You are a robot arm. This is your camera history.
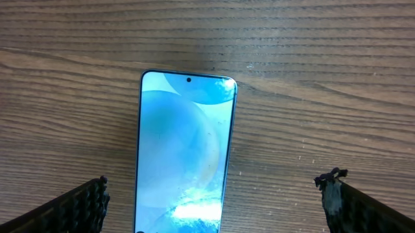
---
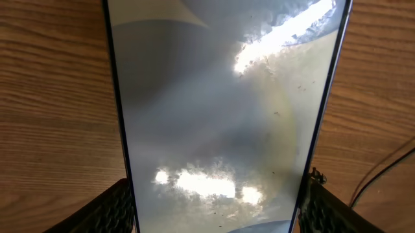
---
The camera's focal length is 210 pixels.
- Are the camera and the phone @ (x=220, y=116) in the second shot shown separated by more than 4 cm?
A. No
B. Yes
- B.
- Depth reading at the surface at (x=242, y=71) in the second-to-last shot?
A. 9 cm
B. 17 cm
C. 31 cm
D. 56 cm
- B.
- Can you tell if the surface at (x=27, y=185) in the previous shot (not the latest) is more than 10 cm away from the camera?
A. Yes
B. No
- A.
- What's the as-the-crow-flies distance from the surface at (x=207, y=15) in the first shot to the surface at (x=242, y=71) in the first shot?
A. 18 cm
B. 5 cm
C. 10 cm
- B.
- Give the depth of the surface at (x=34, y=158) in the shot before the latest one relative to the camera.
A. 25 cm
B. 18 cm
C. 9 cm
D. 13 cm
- B.
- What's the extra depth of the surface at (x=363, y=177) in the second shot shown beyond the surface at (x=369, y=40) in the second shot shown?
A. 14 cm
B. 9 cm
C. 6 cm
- B.
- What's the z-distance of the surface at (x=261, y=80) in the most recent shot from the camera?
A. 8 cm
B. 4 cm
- A.
